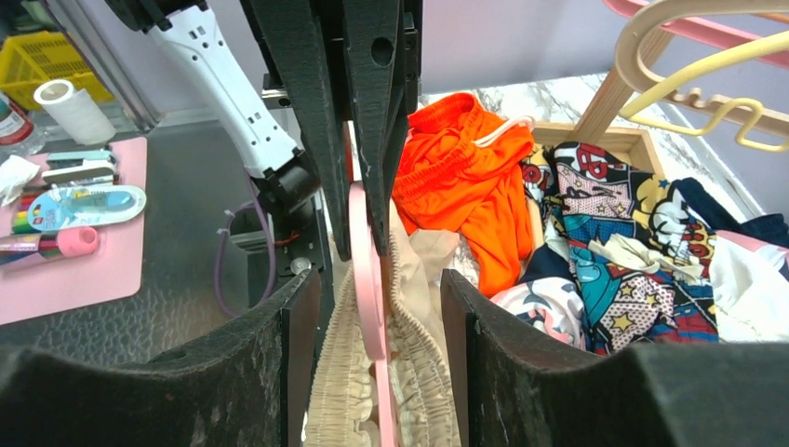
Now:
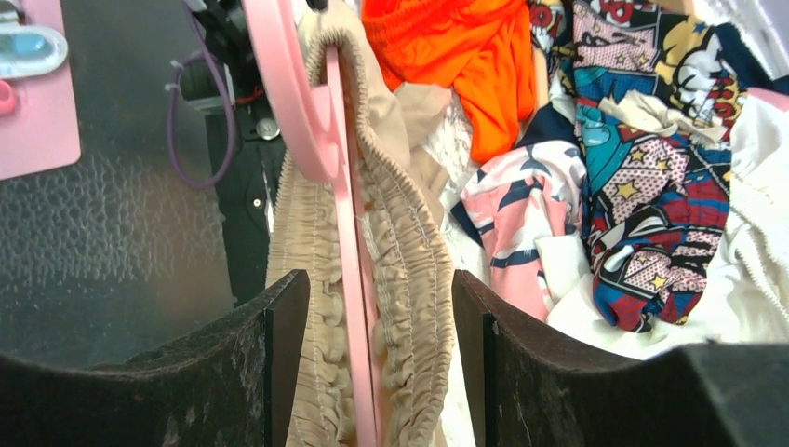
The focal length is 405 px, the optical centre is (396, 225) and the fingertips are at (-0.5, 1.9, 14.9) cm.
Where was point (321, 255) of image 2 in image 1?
[354, 396]
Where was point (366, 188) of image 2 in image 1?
[394, 340]
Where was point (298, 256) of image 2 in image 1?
[335, 396]
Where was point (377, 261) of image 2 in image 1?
[401, 405]
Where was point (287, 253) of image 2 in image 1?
[326, 394]
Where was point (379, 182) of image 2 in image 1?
[405, 337]
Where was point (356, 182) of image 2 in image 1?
[387, 335]
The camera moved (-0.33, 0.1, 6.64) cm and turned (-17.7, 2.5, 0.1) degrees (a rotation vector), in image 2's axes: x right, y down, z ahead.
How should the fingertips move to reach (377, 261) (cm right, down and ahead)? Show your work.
Same point in image 1: (401, 405)
Lens distortion: small
With the camera's turn undone = (401, 405) rotated by (17.7, -2.5, -0.1) degrees = (384, 269)
Disparity in y = 269 - 261 = 8 px, too small to triangulate
Depth ≈ 21.0 cm
Right of the camera = (x - centre x) · depth / focal length = (377 - 396) · 21.0 / 405 = -1.0 cm
Down from the camera = (y - centre y) · depth / focal length = (261 - 225) · 21.0 / 405 = 1.9 cm
From the fingertips = (right, down, depth) - fingertips = (-1.0, 1.9, 21.0) - (-0.5, 1.9, 14.9) = (-0.5, 0.0, 6.1) cm
Between the fingers? no
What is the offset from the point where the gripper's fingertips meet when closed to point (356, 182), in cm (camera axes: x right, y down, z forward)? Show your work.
Same point in image 1: (387, 335)
Lens distortion: too large to triangulate
Depth ≈ 20.5 cm
Right of the camera = (x - centre x) · depth / focal length = (356 - 396) · 20.5 / 405 = -2.0 cm
Down from the camera = (y - centre y) · depth / focal length = (182 - 225) · 20.5 / 405 = -2.2 cm
From the fingertips = (right, down, depth) - fingertips = (-2.0, -2.2, 20.5) - (-0.5, 1.9, 14.9) = (-1.5, -4.1, 5.6) cm
Between the fingers? no
